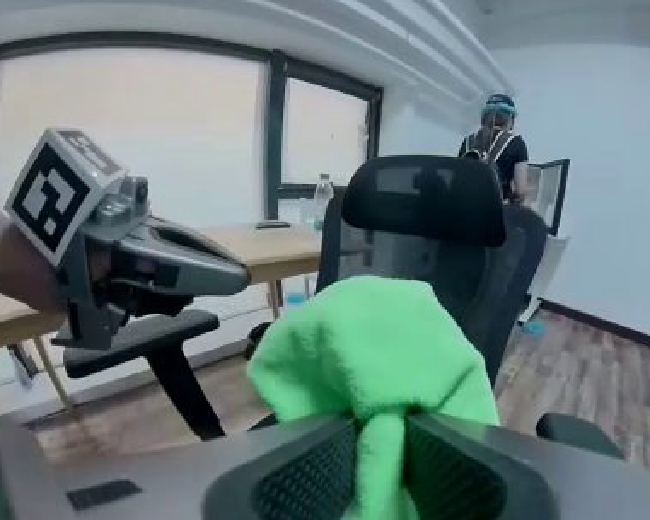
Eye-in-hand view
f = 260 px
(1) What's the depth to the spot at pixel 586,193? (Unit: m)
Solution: 1.45m
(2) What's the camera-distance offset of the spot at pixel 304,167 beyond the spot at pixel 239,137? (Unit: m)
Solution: 0.27m
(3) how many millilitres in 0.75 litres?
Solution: 0.75 litres is 750 millilitres.
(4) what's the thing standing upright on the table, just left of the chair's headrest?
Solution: A clear plastic bottle.
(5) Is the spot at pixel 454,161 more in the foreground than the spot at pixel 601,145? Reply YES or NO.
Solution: YES
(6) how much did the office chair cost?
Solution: Can't tell from the photo.
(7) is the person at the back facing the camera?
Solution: No, their back is turned.
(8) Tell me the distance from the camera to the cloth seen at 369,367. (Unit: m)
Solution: 0.10m
